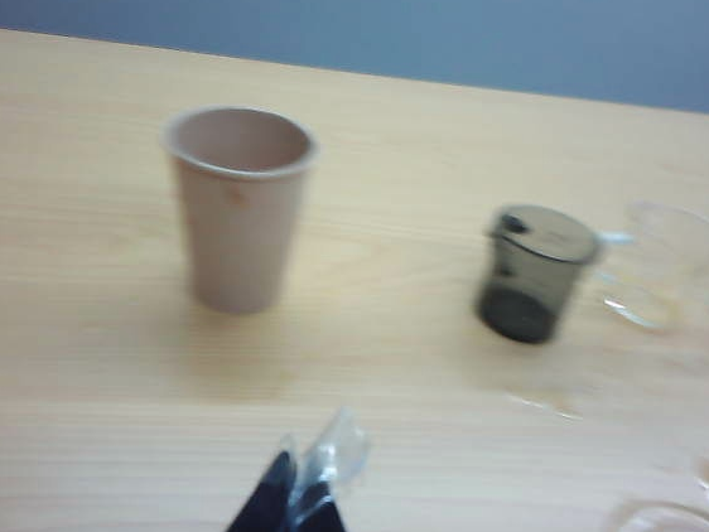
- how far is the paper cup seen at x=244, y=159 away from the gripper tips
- Around 24 centimeters, I'd say.
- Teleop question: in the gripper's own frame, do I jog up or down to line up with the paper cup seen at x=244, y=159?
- It's down in the gripper's frame.
